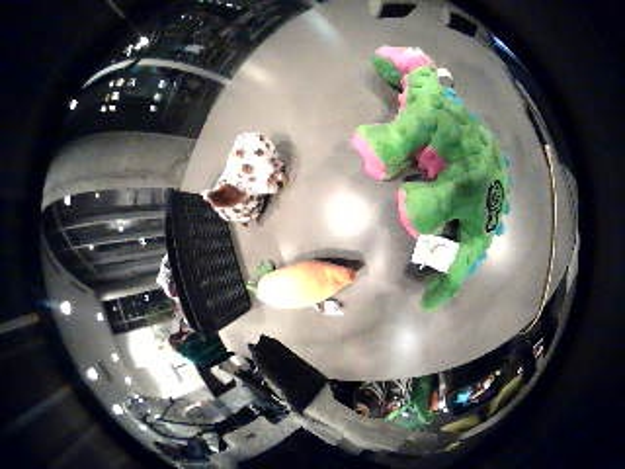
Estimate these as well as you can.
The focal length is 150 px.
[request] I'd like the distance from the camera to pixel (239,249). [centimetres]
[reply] The camera is 33.2 centimetres from pixel (239,249).
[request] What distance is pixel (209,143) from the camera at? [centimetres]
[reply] The depth is 41.7 centimetres.
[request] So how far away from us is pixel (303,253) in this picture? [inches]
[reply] Its depth is about 8.9 inches.
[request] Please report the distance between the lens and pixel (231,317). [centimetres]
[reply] Estimated at 27.8 centimetres.
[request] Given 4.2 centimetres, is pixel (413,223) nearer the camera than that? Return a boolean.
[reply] False
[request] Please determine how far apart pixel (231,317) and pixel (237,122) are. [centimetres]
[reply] Roughly 49.1 centimetres in a straight line.
